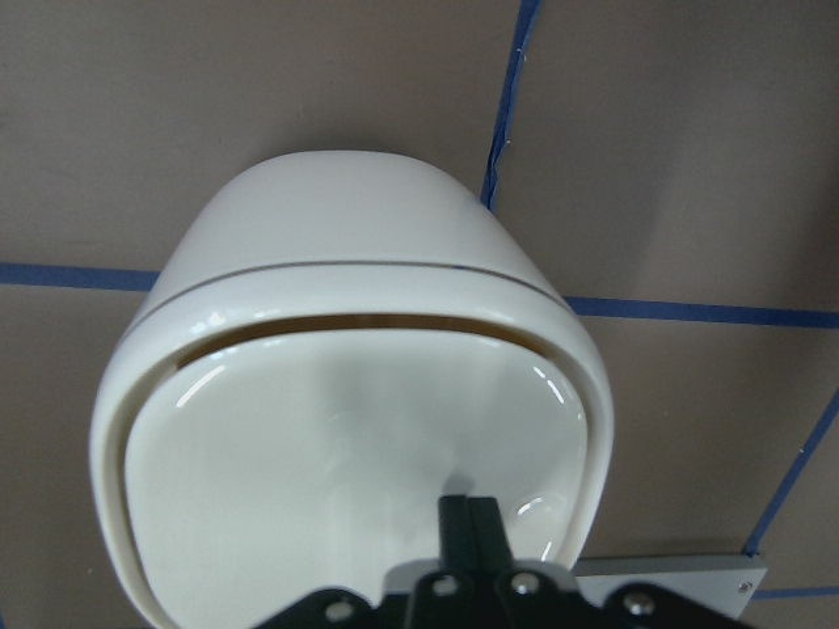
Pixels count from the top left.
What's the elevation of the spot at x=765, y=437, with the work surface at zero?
0.0 centimetres
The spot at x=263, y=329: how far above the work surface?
12.8 centimetres
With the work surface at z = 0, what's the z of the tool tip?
13.9 centimetres
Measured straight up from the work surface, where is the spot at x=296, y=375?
13.2 centimetres
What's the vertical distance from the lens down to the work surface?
24.4 centimetres
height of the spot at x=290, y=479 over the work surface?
13.3 centimetres
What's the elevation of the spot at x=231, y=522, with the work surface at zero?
13.3 centimetres
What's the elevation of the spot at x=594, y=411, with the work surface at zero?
13.0 centimetres
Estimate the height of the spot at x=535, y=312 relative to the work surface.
12.6 centimetres
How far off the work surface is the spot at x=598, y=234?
0.0 centimetres
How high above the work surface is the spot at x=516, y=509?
13.5 centimetres
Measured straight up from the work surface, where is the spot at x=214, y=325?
12.6 centimetres
